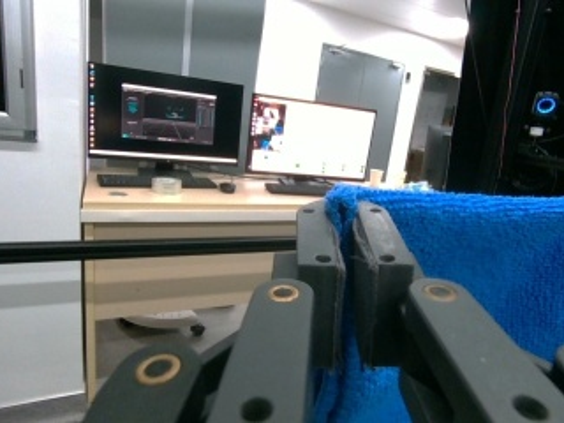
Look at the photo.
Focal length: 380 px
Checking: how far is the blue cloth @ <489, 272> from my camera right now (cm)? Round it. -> Approximately 16 cm.
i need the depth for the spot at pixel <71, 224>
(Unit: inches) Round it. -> Approximately 45 in.
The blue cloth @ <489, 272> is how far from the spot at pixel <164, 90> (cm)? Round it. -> Approximately 156 cm.
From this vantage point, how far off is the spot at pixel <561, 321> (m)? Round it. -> Approximately 0.16 m.
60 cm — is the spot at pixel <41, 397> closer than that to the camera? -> No.
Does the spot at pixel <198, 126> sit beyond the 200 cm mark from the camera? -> No.
